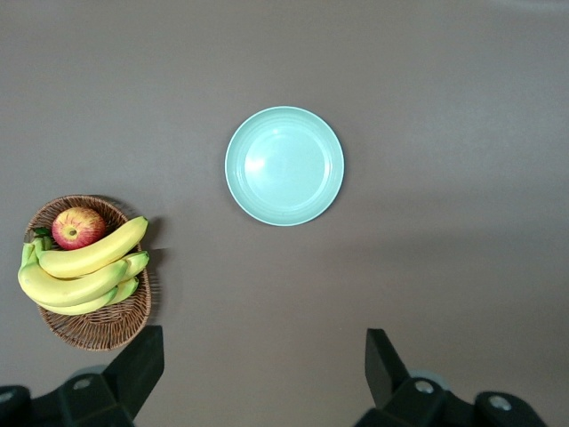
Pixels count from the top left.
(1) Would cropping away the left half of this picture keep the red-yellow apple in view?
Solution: no
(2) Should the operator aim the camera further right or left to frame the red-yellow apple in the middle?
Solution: left
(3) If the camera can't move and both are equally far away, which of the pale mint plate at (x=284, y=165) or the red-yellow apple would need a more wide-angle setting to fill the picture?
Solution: the pale mint plate
